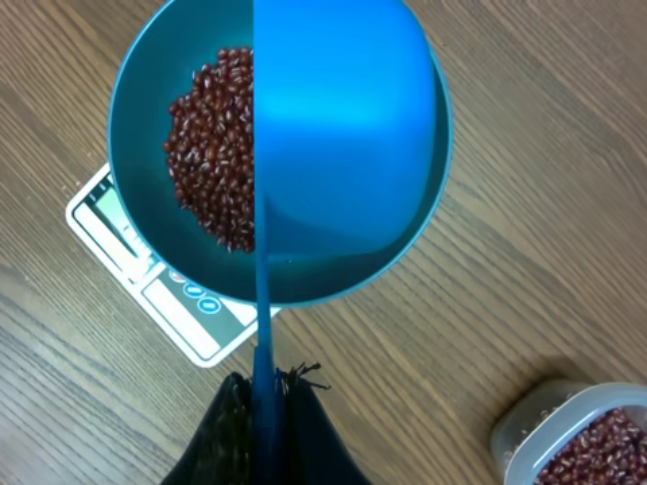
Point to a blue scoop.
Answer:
(344, 121)

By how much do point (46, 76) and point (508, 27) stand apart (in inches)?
13.03

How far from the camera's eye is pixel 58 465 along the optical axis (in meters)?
0.31

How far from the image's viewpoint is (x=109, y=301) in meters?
0.31

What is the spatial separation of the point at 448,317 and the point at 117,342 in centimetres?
24.2

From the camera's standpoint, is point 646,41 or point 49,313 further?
point 646,41

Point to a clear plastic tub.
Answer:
(526, 425)

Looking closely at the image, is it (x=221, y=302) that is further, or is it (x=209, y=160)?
(x=221, y=302)

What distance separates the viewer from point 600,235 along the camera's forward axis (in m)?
0.33

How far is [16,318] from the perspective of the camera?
301 millimetres

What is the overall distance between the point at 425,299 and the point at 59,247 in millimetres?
269

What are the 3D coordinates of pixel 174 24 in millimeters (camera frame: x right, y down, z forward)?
(-75, -110, 213)

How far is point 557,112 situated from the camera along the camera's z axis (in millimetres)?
324

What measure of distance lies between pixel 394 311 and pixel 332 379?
6.7 centimetres

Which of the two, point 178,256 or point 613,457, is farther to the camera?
point 613,457

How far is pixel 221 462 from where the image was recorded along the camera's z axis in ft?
0.20

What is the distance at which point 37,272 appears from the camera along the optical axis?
0.30 m

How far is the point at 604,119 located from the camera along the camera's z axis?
0.33 metres

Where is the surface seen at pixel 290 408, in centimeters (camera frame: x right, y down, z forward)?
(-0.6, 2.9, 7.6)
